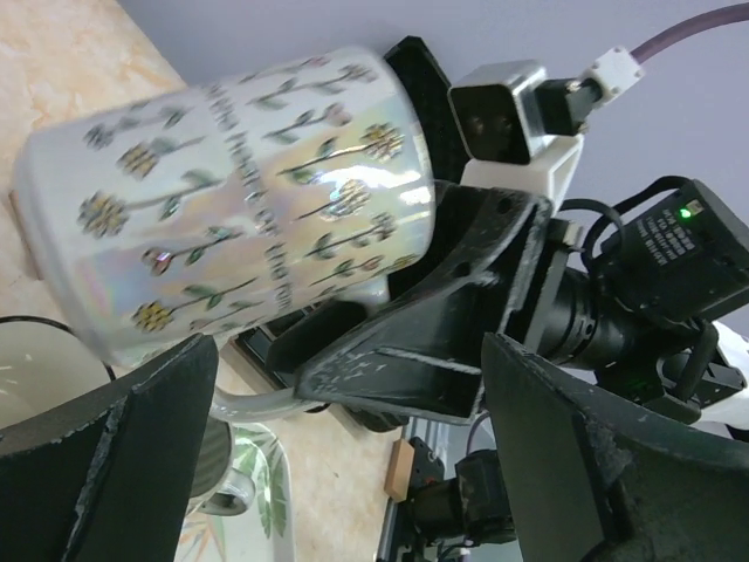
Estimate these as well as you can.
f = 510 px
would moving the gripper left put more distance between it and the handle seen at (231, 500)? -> no
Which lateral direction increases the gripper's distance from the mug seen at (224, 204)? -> right
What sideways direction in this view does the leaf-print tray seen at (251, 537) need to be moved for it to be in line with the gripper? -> right
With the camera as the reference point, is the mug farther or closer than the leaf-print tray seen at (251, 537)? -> closer
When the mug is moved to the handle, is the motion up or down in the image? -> down
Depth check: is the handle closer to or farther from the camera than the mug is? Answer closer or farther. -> farther
